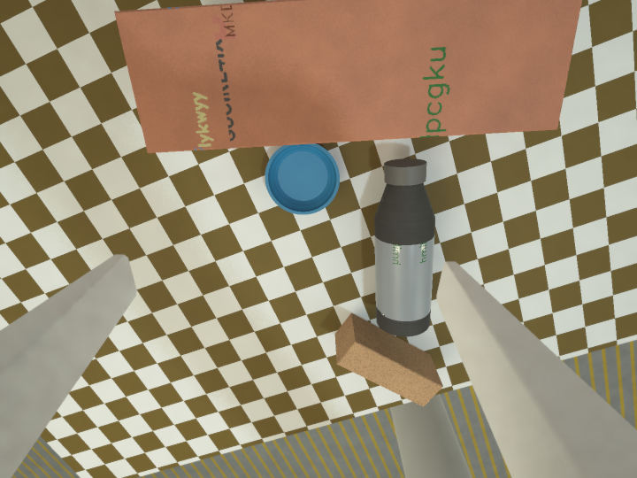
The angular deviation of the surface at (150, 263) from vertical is 90 deg.
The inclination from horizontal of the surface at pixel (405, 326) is 6 deg.
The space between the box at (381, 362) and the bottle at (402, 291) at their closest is 1.5 cm.
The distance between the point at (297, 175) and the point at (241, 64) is 13.5 cm.
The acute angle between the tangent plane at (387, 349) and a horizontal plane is 90 deg.
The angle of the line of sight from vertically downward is 23 deg.
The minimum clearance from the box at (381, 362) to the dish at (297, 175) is 10.7 cm.
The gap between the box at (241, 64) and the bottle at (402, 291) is 2.9 cm.
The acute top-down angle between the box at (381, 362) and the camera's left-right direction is 32 deg.
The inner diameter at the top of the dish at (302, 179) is 5.3 cm.
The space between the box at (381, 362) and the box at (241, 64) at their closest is 17.1 cm.
